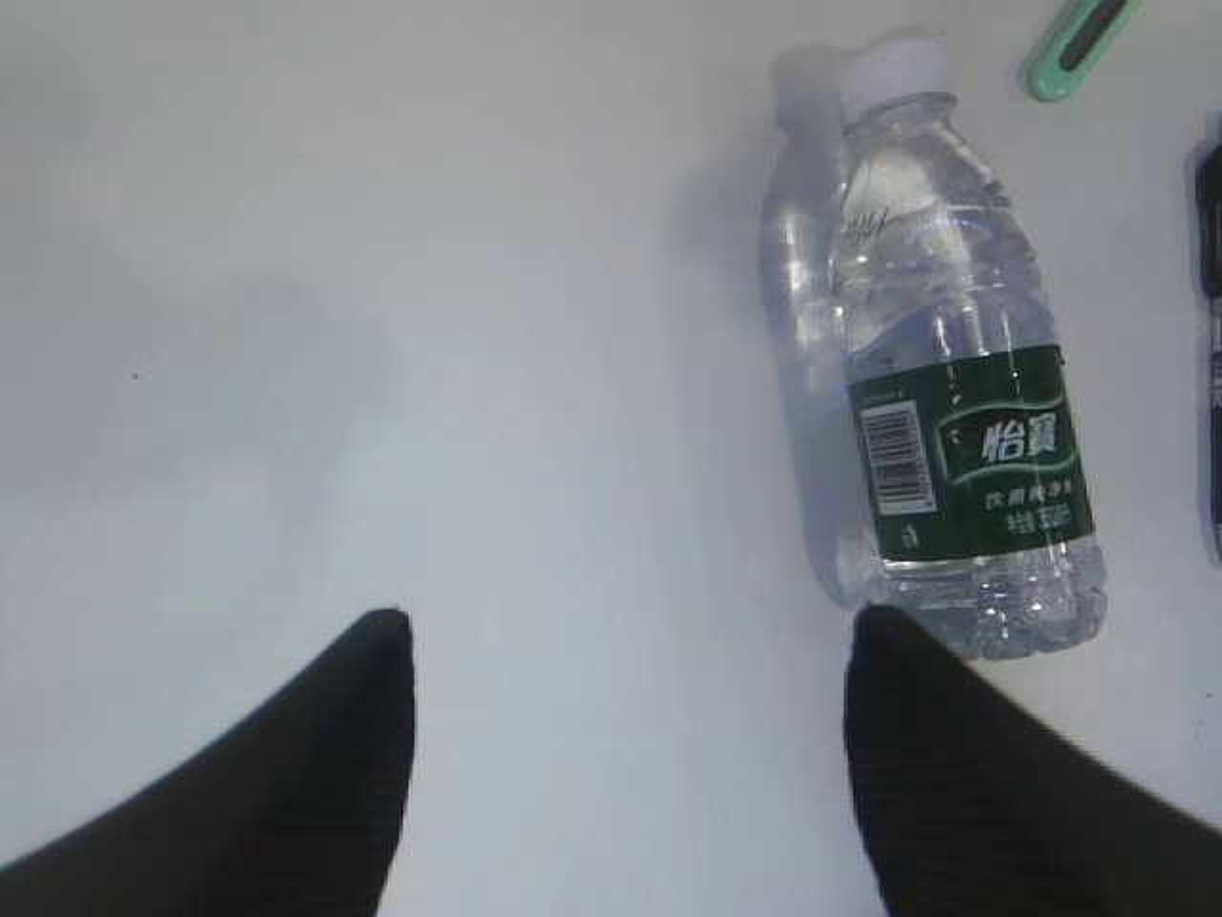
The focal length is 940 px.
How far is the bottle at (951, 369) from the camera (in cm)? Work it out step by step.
True size: about 17.7 cm
Edge pixels: (886, 43), (1009, 657)
Size in pixels = sqrt((1009 - 886)^2 + (657 - 43)^2) = 626 px
Depth = focal length * true size / size in pixels = 940 * 17.7 / 626 = 26.6 cm
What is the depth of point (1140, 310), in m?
0.31
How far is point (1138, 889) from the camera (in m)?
0.06
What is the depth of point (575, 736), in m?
0.31
